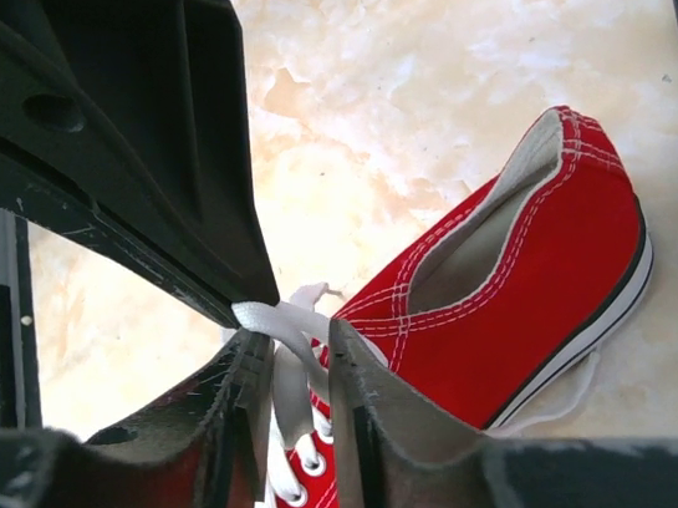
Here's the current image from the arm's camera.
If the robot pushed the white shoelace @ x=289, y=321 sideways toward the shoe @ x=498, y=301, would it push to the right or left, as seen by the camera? right
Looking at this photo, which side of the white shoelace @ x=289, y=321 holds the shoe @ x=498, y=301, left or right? right
